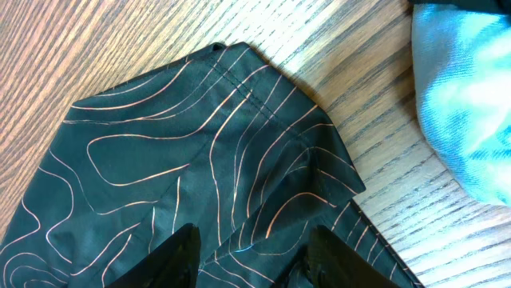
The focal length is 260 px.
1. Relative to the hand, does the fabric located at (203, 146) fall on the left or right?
left
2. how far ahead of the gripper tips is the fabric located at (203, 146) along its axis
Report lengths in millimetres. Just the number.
60
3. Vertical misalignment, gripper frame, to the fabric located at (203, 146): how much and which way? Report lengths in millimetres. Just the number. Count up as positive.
+8
